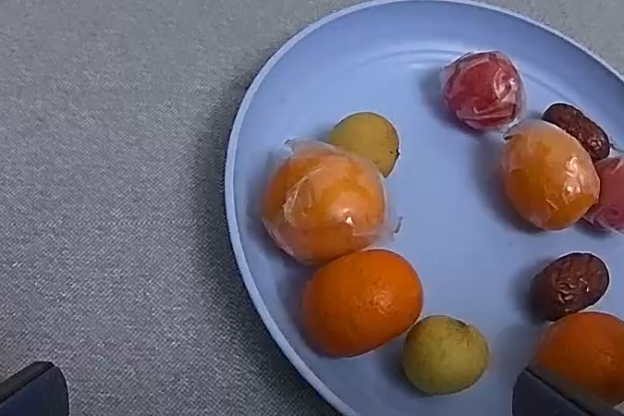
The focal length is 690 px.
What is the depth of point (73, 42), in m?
0.267
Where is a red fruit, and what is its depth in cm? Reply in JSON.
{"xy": [482, 84], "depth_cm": 26.0}
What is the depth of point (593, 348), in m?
0.201
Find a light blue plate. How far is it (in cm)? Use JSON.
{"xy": [379, 55], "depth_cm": 27.9}
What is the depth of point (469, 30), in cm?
28.7
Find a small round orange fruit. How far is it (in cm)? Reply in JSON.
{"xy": [323, 209], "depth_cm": 20.8}
